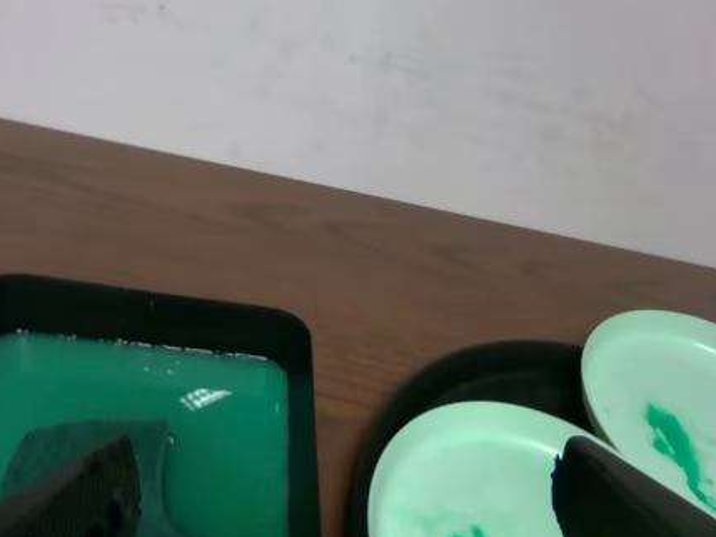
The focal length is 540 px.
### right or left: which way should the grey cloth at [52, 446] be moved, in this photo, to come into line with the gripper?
right

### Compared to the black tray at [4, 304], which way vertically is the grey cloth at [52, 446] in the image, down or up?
down

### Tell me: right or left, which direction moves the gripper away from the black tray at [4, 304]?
right

